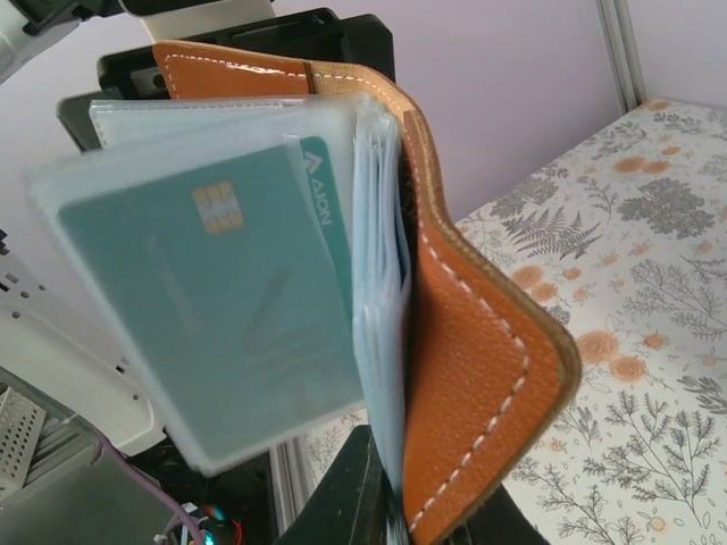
(1) distance from camera to pixel column 676, row 433 in cm? A rough figure will do.
Solution: 36
(2) distance from camera to pixel column 562, row 273 in cm? A rough figure will do.
Solution: 56
(3) distance from camera to pixel column 695, row 70 in cm? A rough figure will do.
Solution: 65
(4) distance from camera to pixel column 554, row 303 in cm? A rough figure will do.
Solution: 53
